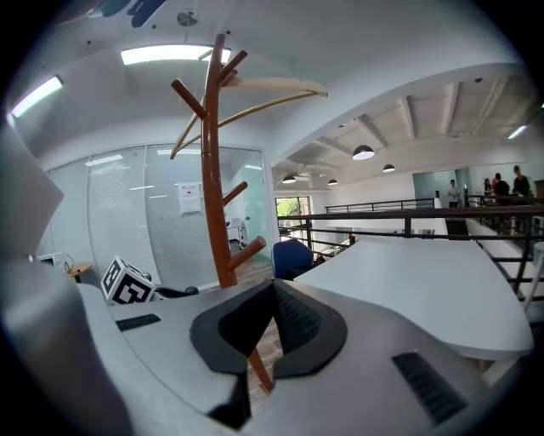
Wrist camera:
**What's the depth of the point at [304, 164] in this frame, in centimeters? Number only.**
585.1

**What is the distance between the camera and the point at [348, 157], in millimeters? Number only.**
5690

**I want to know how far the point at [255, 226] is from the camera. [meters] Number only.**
2.939

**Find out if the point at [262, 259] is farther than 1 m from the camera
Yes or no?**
Yes

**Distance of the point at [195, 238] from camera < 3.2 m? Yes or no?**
Yes

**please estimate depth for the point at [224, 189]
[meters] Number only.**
2.614

